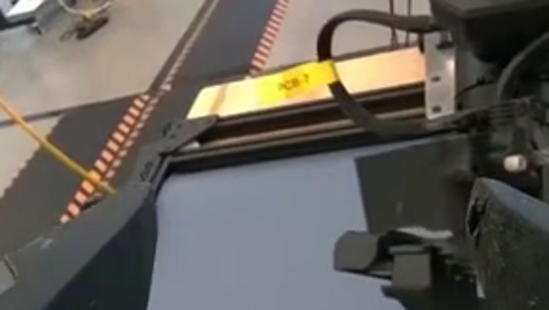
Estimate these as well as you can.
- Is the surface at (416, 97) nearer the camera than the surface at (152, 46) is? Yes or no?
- yes
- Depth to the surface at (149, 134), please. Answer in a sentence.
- Looking through the camera, the surface at (149, 134) is about 8.2 feet away.
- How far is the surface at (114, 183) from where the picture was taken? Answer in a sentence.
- The camera sees the surface at (114, 183) at a depth of 7.5 feet.
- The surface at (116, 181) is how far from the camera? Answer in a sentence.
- The surface at (116, 181) is at a depth of 7.5 feet.
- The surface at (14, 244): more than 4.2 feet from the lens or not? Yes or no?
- yes
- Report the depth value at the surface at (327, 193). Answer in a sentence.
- The distance between the lens and the surface at (327, 193) is 1.9 feet.
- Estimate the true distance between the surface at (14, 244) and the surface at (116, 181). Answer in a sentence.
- The segment joining the surface at (14, 244) and the surface at (116, 181) has a length of 1.4 feet.
